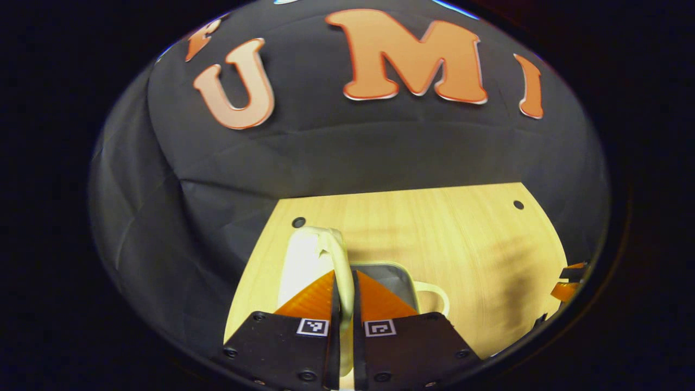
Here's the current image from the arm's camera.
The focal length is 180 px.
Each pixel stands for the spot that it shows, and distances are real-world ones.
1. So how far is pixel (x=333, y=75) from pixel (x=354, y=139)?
Around 22.1 cm
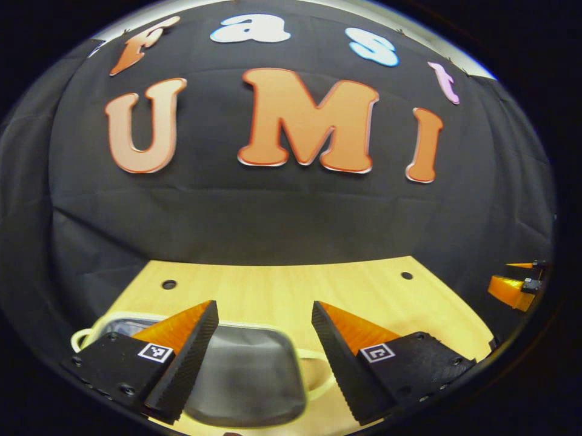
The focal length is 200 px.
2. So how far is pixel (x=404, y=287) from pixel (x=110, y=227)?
Around 109.4 cm
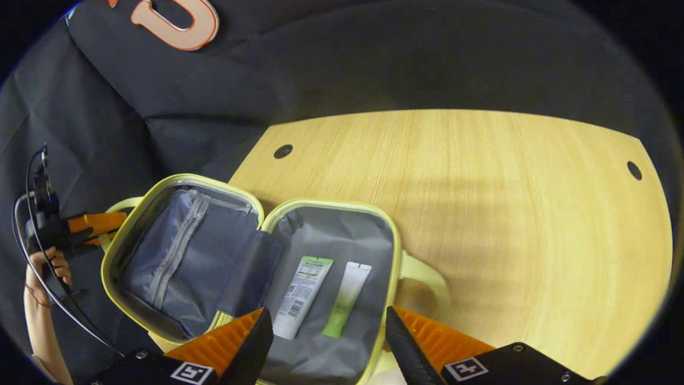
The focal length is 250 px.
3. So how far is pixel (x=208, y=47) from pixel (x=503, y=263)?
Around 74.8 cm
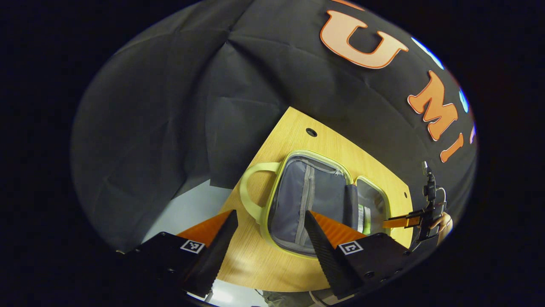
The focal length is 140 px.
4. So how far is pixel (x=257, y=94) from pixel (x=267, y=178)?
Around 49.0 cm
